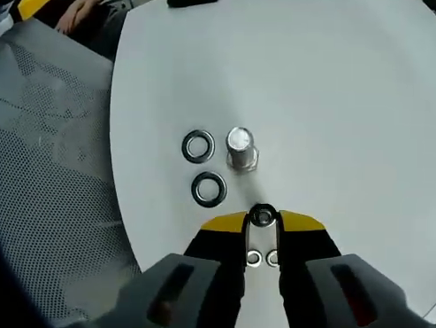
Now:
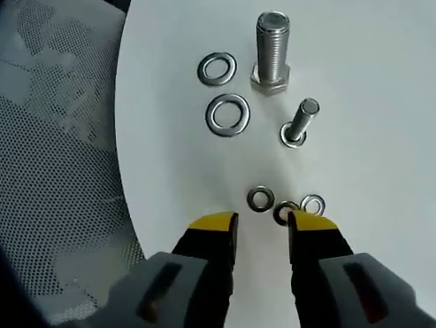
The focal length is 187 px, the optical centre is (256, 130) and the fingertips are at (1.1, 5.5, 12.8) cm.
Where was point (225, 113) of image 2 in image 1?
[207, 188]
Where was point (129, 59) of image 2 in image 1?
[120, 121]
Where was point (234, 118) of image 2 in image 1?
[215, 193]
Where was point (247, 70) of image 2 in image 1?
[223, 149]
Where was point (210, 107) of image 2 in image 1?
[195, 183]
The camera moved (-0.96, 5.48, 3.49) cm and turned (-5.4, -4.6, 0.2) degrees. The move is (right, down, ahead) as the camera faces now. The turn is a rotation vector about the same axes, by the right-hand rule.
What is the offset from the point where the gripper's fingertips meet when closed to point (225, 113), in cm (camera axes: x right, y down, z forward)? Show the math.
Same point in image 1: (207, 188)
Lens distortion: too large to triangulate
Depth by eye ≈ 14.8 cm
Right of the camera = (x - centre x) × depth / focal length = (225 - 256) × 14.8 / 187 = -2.5 cm
Down from the camera = (y - centre y) × depth / focal length = (113 - 130) × 14.8 / 187 = -1.3 cm
Offset = (right, down, depth) - fingertips = (-2.5, -1.3, 14.8) - (1.1, 5.5, 12.8) = (-3.6, -6.8, 2.0) cm
Would the fingertips close on that exact spot? no
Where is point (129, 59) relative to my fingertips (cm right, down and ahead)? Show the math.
Same point in image 1: (120, 121)
Lens distortion: too large to triangulate
Depth by eye ≈ 17.4 cm
Right of the camera ≈ -15.3 cm
Down from the camera ≈ -8.4 cm
Offset = (right, down, depth) - fingertips = (-15.3, -8.4, 17.4) - (1.1, 5.5, 12.8) = (-16.4, -13.9, 4.6) cm
Would the fingertips close on that exact spot? no
